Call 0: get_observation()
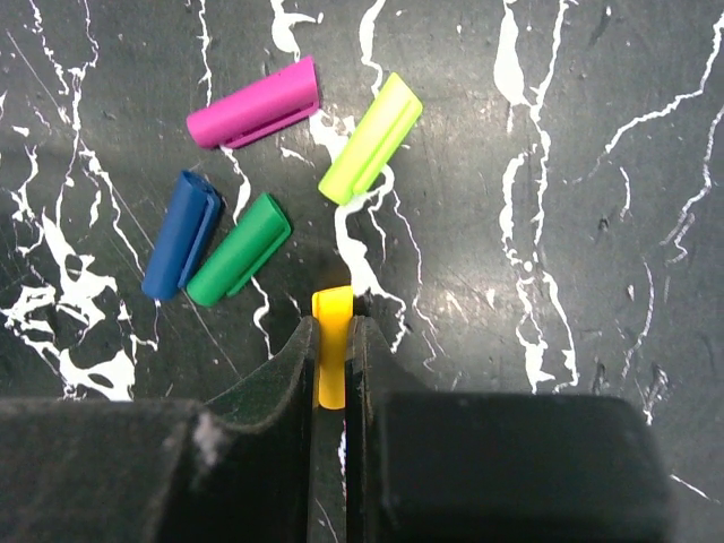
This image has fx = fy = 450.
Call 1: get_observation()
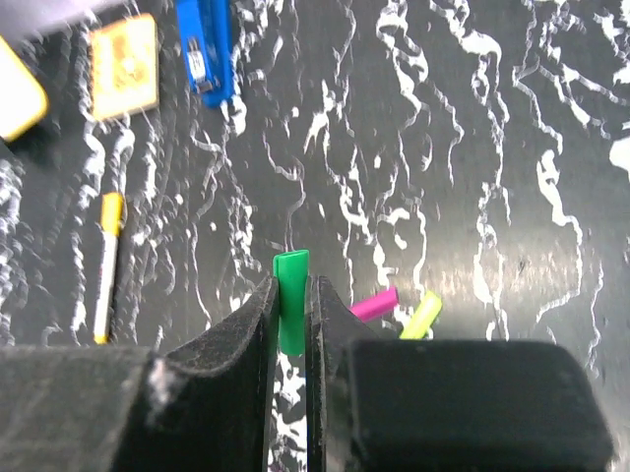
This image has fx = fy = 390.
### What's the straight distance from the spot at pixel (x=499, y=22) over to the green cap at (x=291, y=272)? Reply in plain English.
They're about 0.287 m apart.

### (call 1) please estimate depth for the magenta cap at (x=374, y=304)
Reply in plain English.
It's 0.282 m away.

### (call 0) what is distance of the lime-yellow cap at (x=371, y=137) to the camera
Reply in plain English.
That's 0.131 m.

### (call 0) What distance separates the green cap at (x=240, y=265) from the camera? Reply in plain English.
0.143 m.

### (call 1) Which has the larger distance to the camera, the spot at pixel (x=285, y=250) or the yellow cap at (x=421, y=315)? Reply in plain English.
The spot at pixel (x=285, y=250), by depth.

